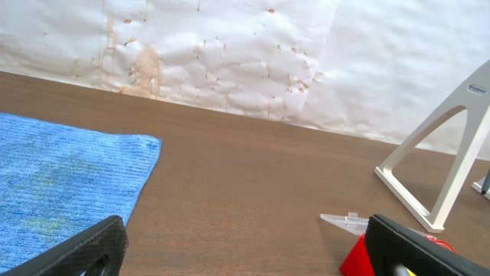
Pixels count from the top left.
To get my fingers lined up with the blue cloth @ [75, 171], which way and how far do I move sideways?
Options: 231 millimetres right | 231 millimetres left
231 millimetres left
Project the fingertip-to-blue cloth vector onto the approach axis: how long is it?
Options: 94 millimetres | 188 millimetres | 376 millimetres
188 millimetres
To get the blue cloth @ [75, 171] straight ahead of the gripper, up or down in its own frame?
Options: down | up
down
